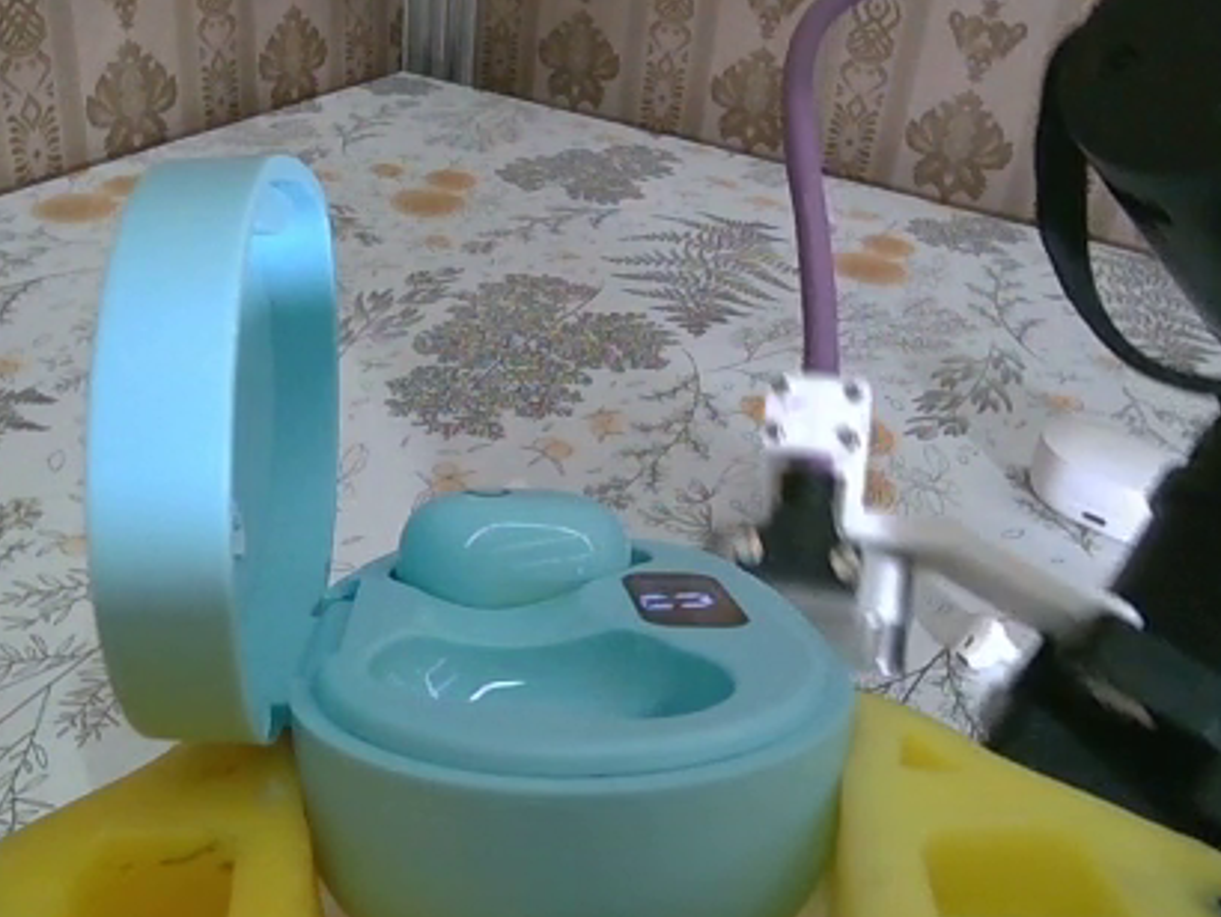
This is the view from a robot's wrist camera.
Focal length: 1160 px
After turning this image a quarter turn counterclockwise, is the earbud @ (x=474, y=549) above or below the lid?
(a) below (b) above
(b) above
If y counts upward from the bottom of the image, does min(y of the lid, y of the earbud @ (x=474, y=549)) equal the y of the lid?
(a) no (b) yes
(a) no
Is the claim 'the lid is not on the right side of the photo' correct?
(a) no (b) yes
(b) yes
